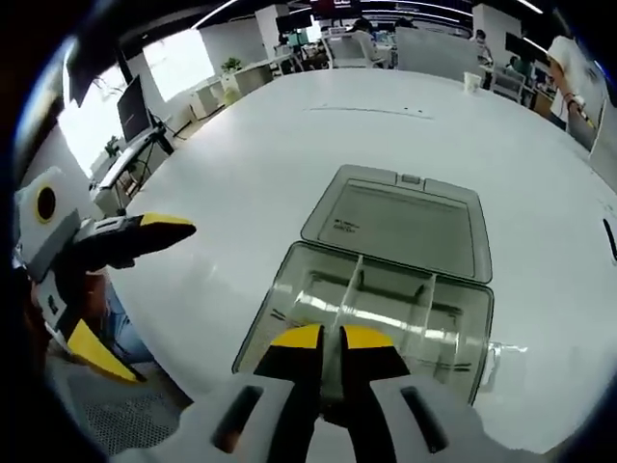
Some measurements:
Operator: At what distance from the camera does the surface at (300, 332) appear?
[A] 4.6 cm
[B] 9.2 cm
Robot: B
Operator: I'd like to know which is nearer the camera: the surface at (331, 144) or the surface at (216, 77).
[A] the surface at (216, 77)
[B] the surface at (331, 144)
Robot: B
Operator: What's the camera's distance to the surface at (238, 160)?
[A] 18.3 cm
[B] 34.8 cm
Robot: B
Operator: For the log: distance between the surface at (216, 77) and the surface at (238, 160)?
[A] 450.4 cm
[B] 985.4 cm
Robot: A
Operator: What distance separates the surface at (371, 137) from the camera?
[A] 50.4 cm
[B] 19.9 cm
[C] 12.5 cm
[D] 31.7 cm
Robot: D
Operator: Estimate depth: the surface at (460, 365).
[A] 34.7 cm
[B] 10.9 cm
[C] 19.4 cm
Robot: B
